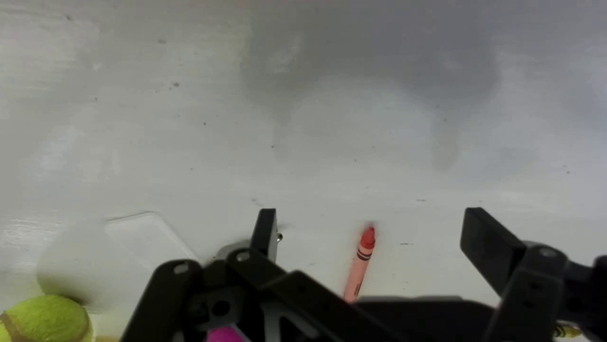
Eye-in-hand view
> Checking: how far is the point at column 418, row 310 from my camera right now?
about 0.092 m
> Checking: how far is the point at column 43, row 22 from my camera right now?
about 0.123 m
> Checking: how far is the point at column 414, row 222 from my camera right now?
about 0.190 m
